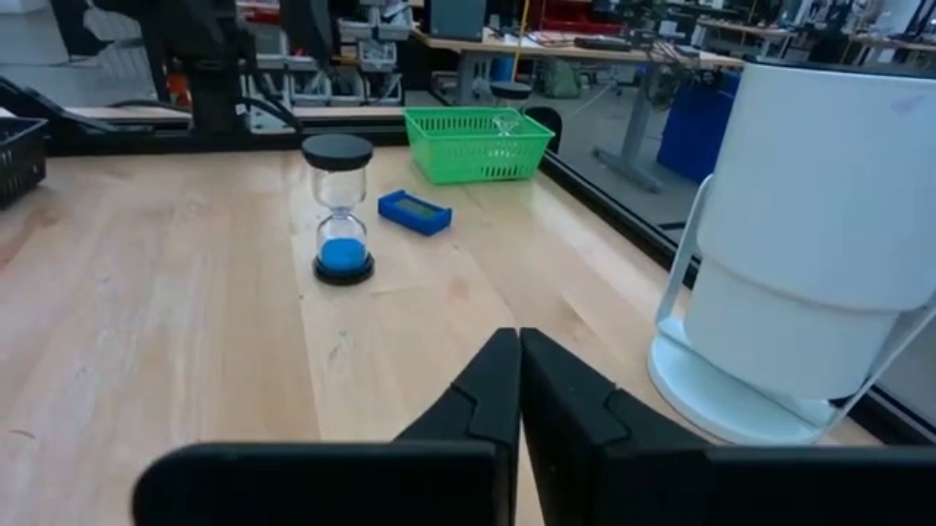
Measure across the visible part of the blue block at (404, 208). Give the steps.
Physical size ≈ 7.2 cm
Opposite edges: (378, 198), (449, 226)
Size in pixels = √((449 - 378)² + (226 - 198)²) = 76 px
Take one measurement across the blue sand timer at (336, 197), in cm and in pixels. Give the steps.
Physical size ≈ 10.6 cm
Opposite edges: (336, 134), (338, 283)
Size in pixels = √((338 - 336)² + (283 - 134)²) = 149 px
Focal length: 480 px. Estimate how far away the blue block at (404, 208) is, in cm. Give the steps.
Depth = focal length × physical size / size in pixels = 480 × 7.2 / 76 = 45.5 cm
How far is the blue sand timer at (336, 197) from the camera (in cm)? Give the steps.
Depth = focal length × physical size / size in pixels = 480 × 10.6 / 149 = 34.1 cm
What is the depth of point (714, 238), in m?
0.24
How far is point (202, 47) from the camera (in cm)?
47.0
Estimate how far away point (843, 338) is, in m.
0.22
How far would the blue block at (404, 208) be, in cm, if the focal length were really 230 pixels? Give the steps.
Depth = focal length × physical size / size in pixels = 230 × 7.2 / 76 = 21.8 cm
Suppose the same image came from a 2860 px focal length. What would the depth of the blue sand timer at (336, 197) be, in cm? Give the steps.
Depth = focal length × physical size / size in pixels = 2860 × 10.6 / 149 = 203.5 cm
